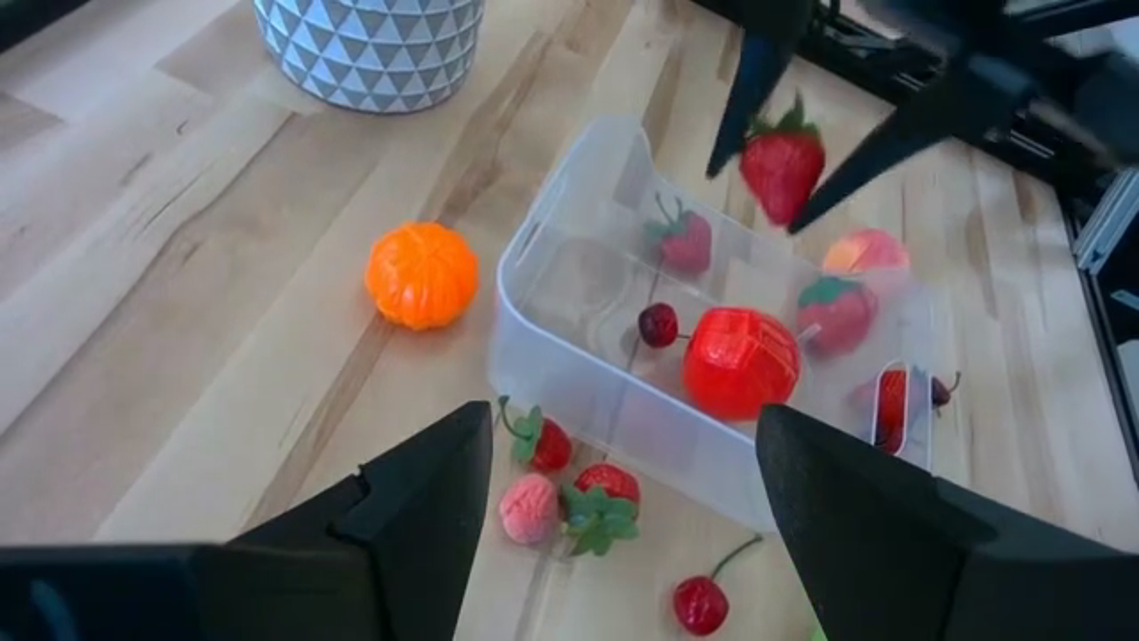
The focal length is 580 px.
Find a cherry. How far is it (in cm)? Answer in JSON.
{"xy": [661, 324], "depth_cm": 31.1}
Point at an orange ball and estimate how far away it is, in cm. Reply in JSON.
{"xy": [420, 276], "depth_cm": 26.3}
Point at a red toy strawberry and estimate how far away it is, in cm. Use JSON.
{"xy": [785, 170], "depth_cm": 22.1}
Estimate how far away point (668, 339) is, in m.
0.32
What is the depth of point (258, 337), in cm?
26.2
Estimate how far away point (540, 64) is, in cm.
41.8
